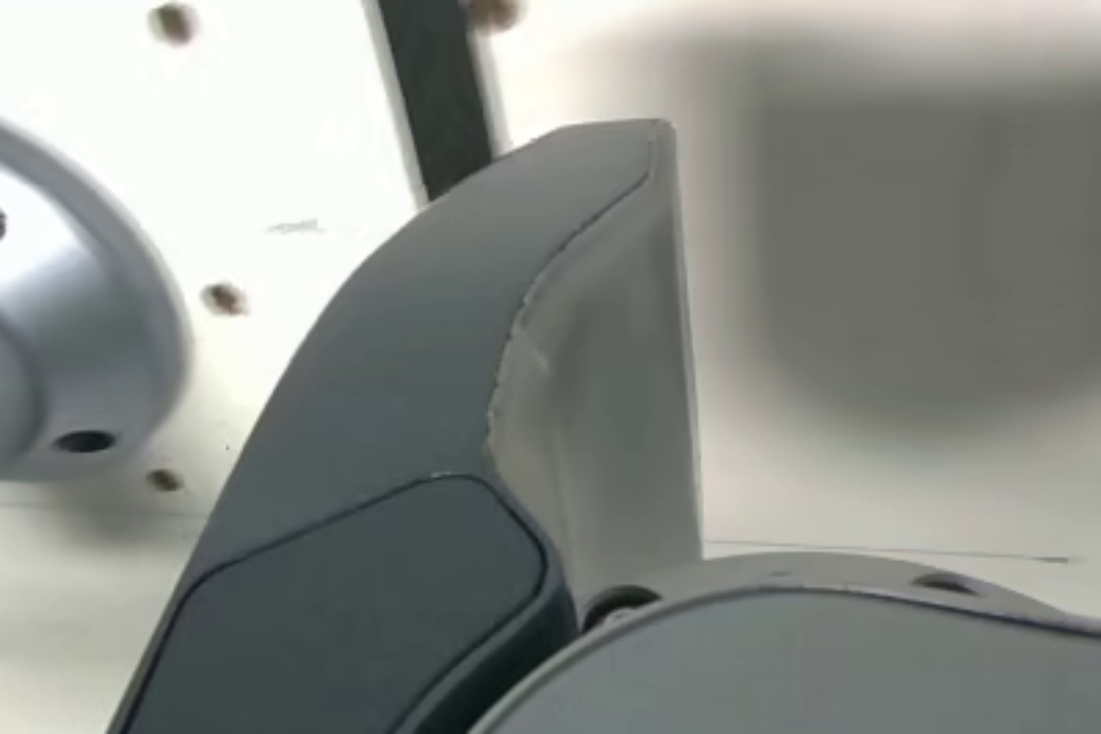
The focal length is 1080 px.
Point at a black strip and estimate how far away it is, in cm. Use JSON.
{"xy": [415, 9], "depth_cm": 19.8}
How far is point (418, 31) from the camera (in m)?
0.200
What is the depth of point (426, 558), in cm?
6.9
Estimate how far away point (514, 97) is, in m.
0.206
